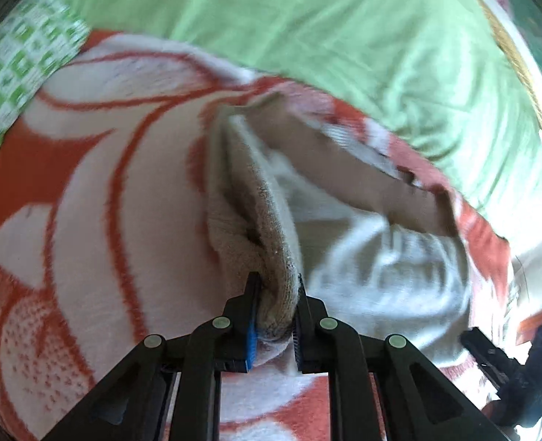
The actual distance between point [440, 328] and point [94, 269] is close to 18.6 inches.
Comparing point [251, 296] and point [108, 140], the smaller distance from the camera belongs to point [251, 296].
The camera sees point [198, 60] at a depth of 11.4 inches.
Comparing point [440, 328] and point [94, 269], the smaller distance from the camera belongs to point [94, 269].
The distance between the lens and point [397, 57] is 8.3 inches.
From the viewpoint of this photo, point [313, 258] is 8.6 inches away.
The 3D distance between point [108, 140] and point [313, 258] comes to 11.2 inches.
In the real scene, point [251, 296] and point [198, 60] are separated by 14.5 inches, point to point.
